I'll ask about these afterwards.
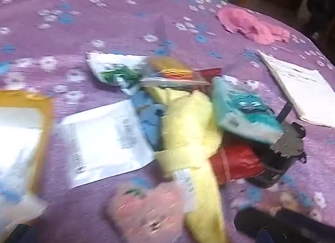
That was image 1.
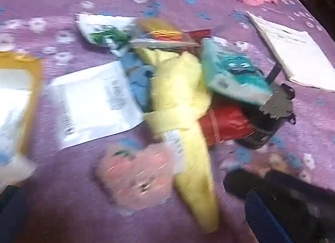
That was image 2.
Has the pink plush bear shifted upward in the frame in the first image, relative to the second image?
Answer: no
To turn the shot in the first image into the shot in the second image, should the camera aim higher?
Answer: no
